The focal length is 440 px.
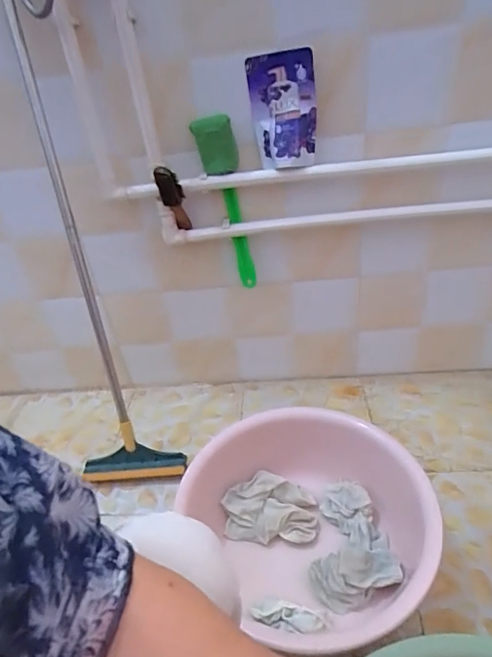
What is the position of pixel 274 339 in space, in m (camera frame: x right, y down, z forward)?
(0.070, 0.027, 1.061)

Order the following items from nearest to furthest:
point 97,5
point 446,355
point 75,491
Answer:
point 75,491 → point 97,5 → point 446,355

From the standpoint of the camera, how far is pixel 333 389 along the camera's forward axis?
1.085 m

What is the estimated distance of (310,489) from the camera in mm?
832

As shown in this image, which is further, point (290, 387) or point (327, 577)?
point (290, 387)

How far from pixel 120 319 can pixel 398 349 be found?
66.4 centimetres

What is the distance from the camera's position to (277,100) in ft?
2.504

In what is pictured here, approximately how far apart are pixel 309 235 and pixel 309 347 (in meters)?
0.308

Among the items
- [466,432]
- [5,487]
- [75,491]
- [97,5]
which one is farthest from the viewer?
[466,432]

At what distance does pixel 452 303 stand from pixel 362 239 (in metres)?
0.258

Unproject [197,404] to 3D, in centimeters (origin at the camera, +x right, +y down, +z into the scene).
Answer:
(-12.0, 18.8, 108.6)

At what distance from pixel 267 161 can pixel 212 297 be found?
1.039ft

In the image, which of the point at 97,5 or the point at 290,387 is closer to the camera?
the point at 97,5

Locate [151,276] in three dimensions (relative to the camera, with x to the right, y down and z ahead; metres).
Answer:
(-0.203, -0.111, 0.942)

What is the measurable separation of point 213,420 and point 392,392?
0.432 metres

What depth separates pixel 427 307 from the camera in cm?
97.2

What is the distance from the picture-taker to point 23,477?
0.247m

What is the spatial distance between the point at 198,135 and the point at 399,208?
39.9 cm

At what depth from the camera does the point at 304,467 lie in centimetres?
83.0

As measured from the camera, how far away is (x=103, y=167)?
0.784 m

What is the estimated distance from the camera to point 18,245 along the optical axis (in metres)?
0.905

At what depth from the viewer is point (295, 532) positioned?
772mm

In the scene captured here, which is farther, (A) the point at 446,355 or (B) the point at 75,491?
(A) the point at 446,355
